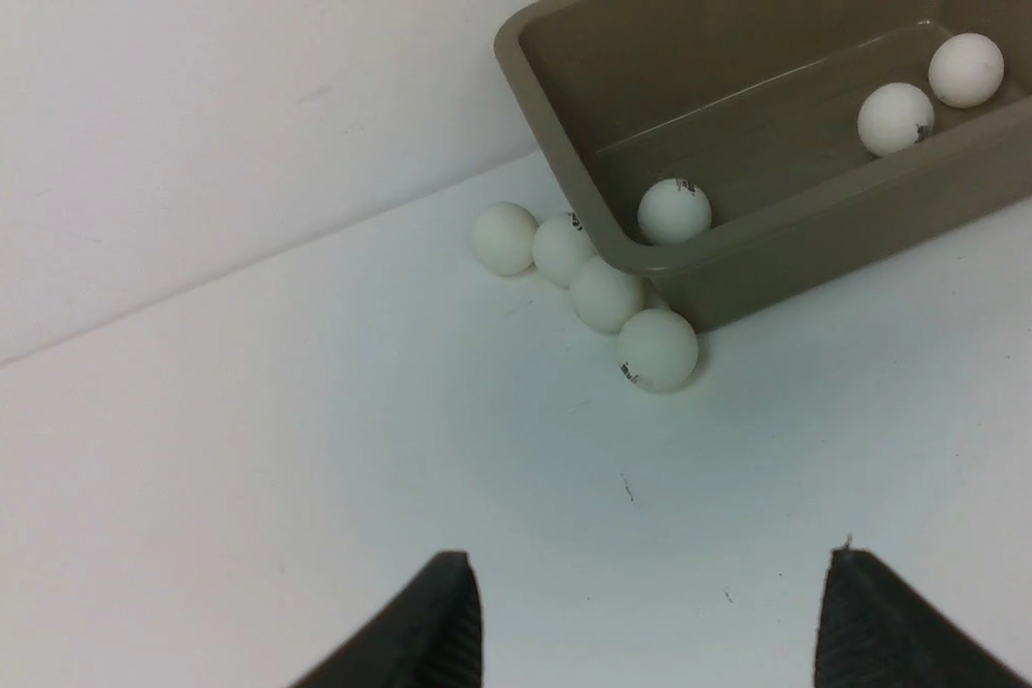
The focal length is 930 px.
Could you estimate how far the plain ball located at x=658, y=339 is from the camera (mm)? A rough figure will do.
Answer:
430
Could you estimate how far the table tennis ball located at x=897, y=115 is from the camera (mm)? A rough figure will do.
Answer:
478
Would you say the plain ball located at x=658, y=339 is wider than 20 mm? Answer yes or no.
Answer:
Yes
